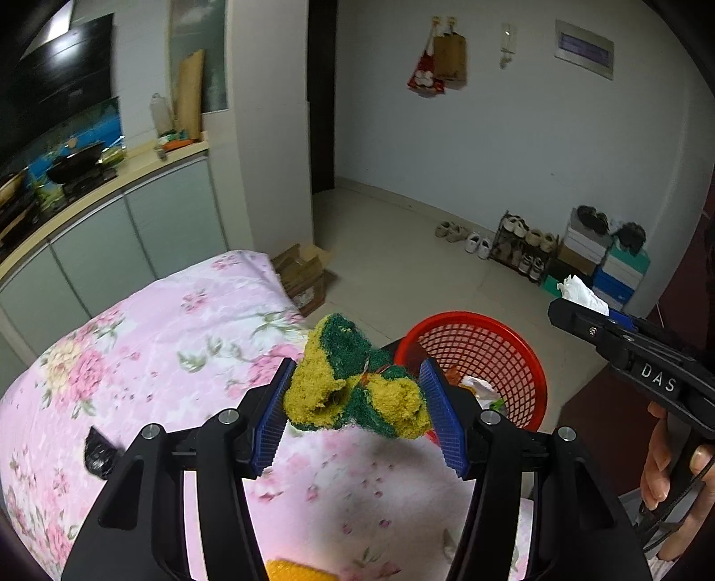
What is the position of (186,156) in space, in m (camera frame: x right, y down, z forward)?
(-0.661, -0.546, 0.816)

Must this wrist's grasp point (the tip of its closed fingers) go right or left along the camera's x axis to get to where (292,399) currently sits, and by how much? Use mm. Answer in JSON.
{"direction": "left", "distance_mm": 22}

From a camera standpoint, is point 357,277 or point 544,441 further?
point 357,277

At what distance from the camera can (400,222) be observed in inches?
75.89

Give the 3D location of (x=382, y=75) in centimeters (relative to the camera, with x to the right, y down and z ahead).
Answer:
(19.3, -162.4, 153.5)

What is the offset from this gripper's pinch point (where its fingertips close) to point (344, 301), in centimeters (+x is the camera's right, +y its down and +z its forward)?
(-5.8, -1.6, 119.6)

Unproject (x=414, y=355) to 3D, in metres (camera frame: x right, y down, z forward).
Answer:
(0.077, 0.077, 0.353)

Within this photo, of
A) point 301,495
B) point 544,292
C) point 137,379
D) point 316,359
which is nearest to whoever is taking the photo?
point 316,359

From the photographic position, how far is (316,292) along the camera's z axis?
122.7 cm

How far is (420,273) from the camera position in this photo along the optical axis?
1504 mm

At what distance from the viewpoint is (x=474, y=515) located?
0.137 ft

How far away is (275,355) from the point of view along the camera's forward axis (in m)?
0.29

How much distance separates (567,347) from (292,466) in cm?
149.9

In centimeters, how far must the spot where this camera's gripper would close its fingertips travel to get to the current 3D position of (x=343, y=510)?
14.9

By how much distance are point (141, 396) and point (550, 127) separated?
1.99 meters

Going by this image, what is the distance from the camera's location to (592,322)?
0.366ft

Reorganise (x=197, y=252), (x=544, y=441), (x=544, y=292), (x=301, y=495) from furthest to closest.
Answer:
(x=544, y=292) → (x=197, y=252) → (x=301, y=495) → (x=544, y=441)

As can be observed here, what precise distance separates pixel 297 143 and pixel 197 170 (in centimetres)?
42.4

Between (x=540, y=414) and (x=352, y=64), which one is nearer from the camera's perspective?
(x=540, y=414)

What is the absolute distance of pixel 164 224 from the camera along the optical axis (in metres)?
0.89

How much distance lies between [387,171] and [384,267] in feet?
3.32

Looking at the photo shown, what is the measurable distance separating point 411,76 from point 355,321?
1.69 m

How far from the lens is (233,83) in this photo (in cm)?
59.7

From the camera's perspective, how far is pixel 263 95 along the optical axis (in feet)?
2.30

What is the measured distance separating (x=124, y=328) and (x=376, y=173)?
2202mm

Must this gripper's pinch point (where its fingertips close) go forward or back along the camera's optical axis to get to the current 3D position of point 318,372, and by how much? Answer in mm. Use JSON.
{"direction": "back", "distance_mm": 40}

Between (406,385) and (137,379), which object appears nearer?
(406,385)
